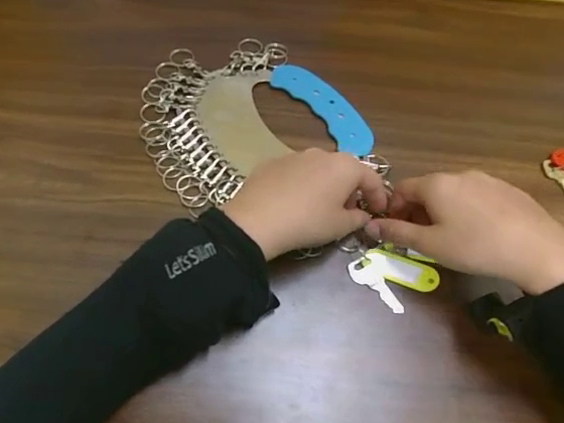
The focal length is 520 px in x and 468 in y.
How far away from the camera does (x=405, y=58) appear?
0.516 metres

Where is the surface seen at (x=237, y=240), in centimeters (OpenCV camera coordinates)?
(-2.6, 1.9, 29.8)

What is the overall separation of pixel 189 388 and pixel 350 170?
7.67 inches

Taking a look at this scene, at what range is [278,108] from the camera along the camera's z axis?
46.4 cm

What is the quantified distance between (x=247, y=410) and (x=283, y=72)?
321mm

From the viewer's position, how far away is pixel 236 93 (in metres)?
0.464

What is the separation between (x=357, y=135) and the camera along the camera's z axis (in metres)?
0.455

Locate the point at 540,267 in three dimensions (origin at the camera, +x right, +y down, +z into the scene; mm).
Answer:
(144, 35, 312)

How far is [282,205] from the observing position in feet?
1.033

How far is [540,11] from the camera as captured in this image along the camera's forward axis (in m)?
0.582

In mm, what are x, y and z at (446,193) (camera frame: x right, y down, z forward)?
(106, -13, 356)

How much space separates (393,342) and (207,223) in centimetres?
17.1

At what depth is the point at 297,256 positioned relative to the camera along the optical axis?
399 mm

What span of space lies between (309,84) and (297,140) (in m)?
0.068

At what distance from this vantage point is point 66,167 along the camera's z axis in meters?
0.408

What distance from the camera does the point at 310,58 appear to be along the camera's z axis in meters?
0.499
